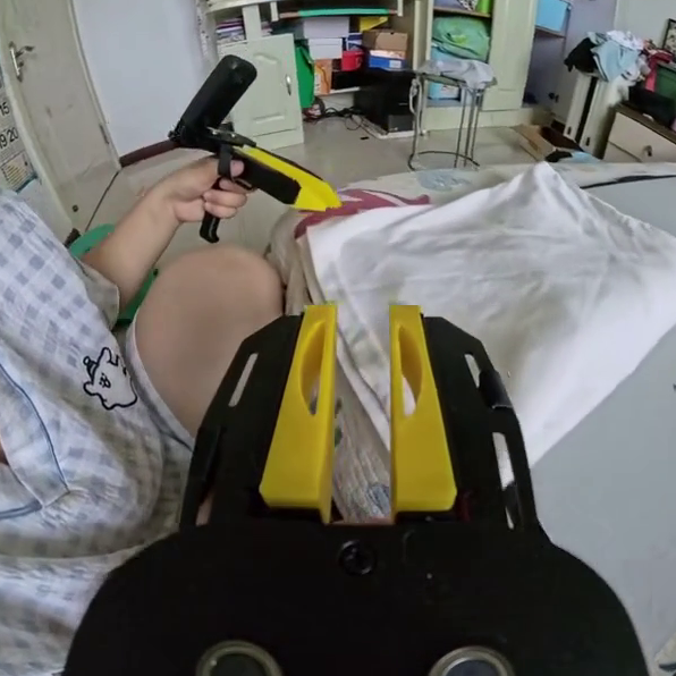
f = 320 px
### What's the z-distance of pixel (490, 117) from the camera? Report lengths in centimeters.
174.9 cm

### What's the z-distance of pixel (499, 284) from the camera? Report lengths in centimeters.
25.6 cm

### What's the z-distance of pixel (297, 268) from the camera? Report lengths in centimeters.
31.5 cm

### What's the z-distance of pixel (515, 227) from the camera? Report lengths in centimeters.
30.4 cm

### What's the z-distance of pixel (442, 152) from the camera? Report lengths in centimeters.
156.4 cm

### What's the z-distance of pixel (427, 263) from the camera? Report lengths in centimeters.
28.0 cm

